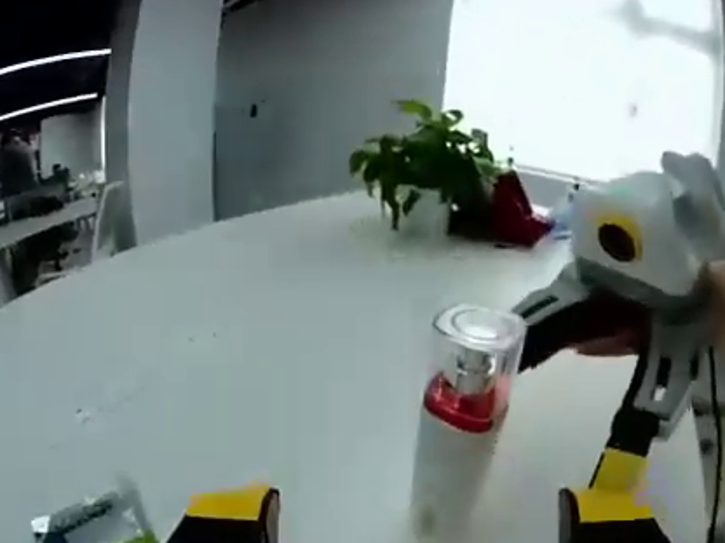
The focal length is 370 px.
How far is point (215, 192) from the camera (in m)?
3.142
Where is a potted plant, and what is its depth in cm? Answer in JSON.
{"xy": [436, 169], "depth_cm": 79.5}
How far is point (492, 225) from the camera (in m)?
0.941
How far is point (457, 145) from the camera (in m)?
0.811
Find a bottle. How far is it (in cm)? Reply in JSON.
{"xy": [478, 341], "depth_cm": 15.6}
